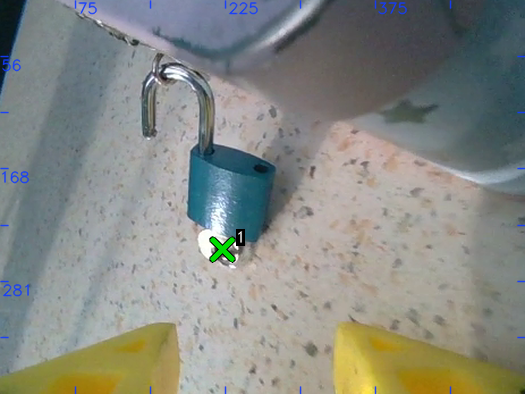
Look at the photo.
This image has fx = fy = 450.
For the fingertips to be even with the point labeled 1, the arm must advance 0.05 meters.
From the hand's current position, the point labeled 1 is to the left.
